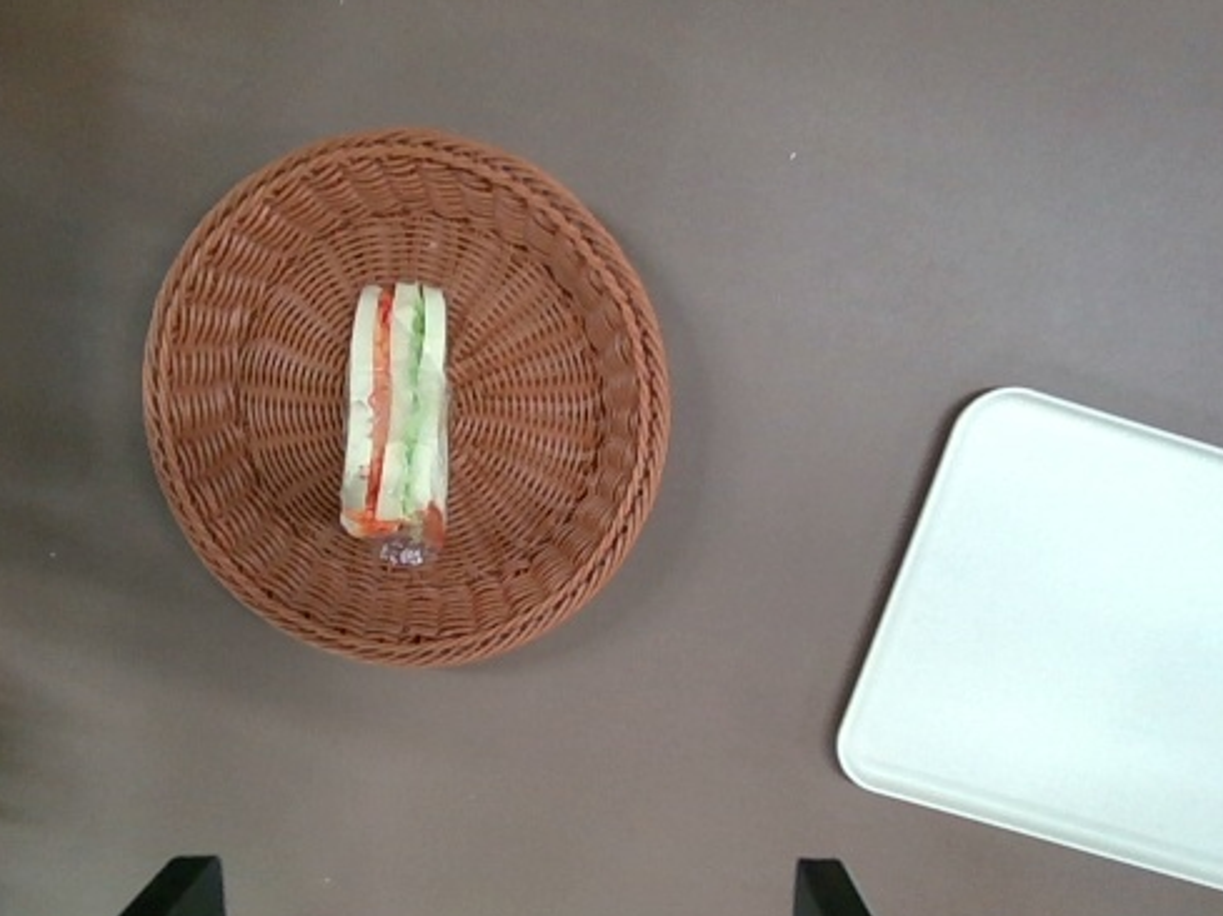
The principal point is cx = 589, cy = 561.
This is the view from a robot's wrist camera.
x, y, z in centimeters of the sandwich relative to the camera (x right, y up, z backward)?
[-9.6, 7.5, -49.7]
